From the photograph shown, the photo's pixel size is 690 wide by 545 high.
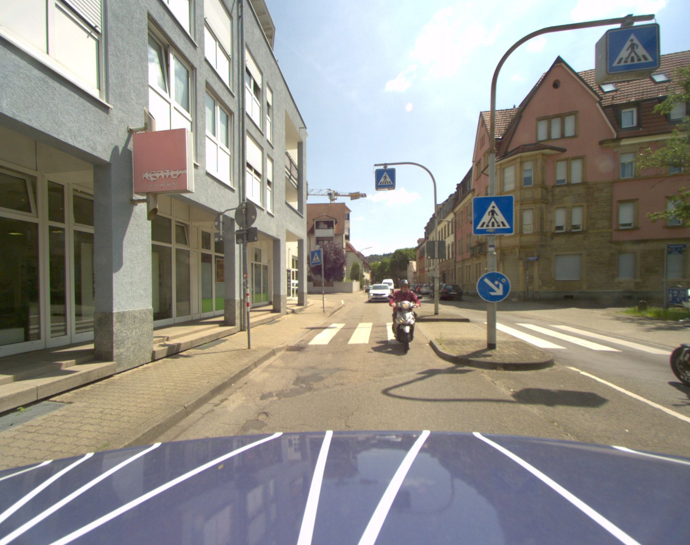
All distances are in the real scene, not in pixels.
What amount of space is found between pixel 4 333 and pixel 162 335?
2.65 m

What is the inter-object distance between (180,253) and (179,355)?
3.65 meters

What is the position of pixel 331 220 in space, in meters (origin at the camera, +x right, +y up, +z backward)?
(-2.61, 8.40, -47.88)

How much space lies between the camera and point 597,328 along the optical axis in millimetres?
8414

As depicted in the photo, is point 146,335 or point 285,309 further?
point 285,309

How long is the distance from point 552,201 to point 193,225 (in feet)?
76.8

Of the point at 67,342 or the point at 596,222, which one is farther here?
the point at 596,222

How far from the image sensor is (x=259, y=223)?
10105mm

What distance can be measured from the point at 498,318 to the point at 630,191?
18.2 m

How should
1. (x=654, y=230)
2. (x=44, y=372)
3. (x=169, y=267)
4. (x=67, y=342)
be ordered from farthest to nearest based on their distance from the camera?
(x=654, y=230), (x=169, y=267), (x=67, y=342), (x=44, y=372)

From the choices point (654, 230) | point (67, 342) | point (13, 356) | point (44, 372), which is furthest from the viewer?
point (654, 230)

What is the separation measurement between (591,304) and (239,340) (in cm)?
1626

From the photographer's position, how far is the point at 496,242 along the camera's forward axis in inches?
904

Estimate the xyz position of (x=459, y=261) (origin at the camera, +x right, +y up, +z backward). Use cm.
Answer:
(1367, 127, -3589)

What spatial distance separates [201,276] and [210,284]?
0.59 metres

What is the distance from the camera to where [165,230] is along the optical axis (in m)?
8.75

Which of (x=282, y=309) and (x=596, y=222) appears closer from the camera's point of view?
(x=282, y=309)

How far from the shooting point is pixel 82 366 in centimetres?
420

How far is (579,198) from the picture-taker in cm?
2117

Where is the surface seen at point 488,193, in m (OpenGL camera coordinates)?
(2.71, 1.49, -5.76)

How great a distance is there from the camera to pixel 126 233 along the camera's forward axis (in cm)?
467

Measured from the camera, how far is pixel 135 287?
4.78 metres

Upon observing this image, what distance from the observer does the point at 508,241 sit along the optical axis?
2229 cm
